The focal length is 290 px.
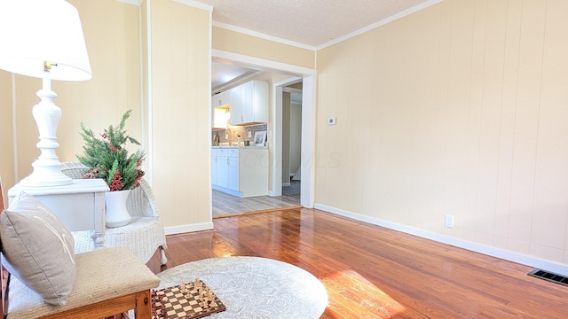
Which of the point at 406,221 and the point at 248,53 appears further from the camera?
the point at 248,53

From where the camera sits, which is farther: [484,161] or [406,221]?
[406,221]

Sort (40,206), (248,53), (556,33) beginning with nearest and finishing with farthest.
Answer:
(40,206) → (556,33) → (248,53)

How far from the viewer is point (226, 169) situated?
571 centimetres

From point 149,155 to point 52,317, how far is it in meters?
2.21

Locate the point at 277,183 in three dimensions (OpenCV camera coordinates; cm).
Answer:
(-13, 47, 550)

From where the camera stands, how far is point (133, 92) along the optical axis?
309cm

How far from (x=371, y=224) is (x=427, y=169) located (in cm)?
97

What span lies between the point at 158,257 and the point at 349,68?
317cm

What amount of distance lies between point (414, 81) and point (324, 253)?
2.07 m

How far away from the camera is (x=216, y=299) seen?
1663mm

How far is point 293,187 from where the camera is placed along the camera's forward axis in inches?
261

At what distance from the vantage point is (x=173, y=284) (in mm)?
1873

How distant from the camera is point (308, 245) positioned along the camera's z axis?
2762mm

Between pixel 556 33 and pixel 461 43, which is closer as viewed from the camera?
pixel 556 33

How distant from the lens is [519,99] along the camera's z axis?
2.34 m

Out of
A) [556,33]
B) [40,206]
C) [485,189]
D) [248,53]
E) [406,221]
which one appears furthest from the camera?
[248,53]

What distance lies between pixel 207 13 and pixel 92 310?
3043mm

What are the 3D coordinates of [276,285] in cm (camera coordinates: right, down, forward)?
(-5, 84, 190)

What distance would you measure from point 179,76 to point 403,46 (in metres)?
2.48

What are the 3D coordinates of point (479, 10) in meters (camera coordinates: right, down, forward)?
(1.77, -1.35, 2.58)

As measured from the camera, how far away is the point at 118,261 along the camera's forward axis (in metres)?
1.12

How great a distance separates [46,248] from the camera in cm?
84
